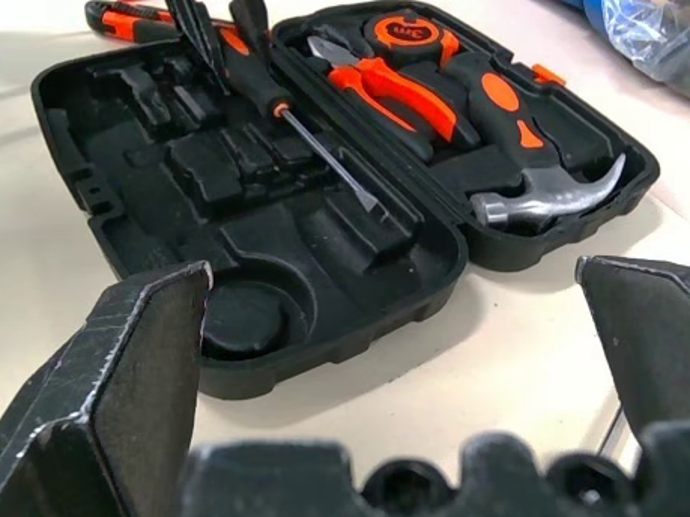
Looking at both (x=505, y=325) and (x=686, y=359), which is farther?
(x=505, y=325)

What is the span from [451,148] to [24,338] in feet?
0.765

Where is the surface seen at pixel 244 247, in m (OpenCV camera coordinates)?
(-0.044, -0.005, 0.263)

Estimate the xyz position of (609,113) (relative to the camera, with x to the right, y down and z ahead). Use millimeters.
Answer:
(186, -102, 412)

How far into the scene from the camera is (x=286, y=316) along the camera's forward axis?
0.243 meters

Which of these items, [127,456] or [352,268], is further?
[352,268]

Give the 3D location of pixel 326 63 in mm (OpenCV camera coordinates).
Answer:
(-11, -124, 379)

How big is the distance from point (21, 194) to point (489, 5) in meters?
0.421

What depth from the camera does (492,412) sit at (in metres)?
0.231

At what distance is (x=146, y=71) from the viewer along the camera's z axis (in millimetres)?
362

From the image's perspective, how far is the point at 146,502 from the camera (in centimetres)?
6.6

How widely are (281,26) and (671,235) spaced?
27.4 centimetres

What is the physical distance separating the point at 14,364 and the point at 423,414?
6.27 inches

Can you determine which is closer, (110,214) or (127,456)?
(127,456)

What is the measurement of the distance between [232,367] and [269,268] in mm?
55

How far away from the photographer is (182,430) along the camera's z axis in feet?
0.262

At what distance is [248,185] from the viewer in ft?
0.983

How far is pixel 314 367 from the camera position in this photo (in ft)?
0.754

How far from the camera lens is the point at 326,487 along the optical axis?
0.047 m

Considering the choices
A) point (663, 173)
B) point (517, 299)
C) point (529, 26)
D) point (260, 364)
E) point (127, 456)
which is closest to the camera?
point (127, 456)

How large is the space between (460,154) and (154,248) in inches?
6.83

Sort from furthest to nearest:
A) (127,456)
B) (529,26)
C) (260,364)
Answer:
(529,26) → (260,364) → (127,456)

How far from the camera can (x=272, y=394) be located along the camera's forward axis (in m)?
0.228
